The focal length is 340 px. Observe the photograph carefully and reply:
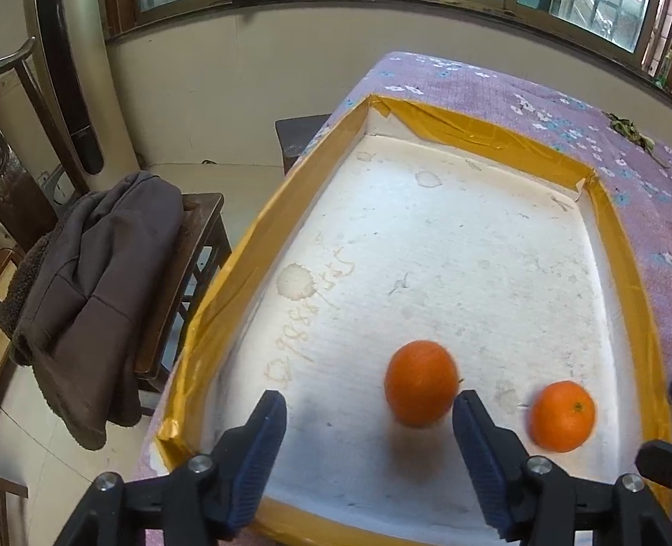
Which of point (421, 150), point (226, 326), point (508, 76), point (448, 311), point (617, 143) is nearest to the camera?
point (226, 326)

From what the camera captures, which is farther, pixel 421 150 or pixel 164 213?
pixel 164 213

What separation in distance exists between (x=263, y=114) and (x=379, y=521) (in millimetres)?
1592

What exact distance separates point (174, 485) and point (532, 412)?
0.15 m

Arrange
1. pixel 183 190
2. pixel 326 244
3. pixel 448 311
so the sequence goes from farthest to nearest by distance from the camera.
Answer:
pixel 183 190, pixel 326 244, pixel 448 311

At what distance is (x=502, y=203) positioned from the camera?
252mm

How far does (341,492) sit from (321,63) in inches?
55.92

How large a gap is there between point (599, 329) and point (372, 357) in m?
0.16

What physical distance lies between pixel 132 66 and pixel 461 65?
159.3 centimetres

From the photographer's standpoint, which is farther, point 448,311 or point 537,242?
point 537,242

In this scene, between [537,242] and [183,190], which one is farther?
[183,190]

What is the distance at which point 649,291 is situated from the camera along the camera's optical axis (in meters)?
0.20

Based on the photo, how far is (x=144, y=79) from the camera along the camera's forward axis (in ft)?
4.31

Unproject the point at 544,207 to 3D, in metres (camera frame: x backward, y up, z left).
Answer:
(-0.256, 0.063, -0.181)

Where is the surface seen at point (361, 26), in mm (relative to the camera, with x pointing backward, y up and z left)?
(-1041, 932, -69)

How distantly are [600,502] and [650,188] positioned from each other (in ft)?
1.62

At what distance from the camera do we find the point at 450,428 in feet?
0.46

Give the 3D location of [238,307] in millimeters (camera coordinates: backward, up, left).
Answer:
(-159, -16, 47)

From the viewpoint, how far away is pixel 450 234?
0.731 ft

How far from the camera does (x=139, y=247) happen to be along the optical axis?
1.723 ft

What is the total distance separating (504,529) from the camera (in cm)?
5.6

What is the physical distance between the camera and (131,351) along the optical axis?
1.453 feet

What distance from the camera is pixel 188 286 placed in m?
0.70
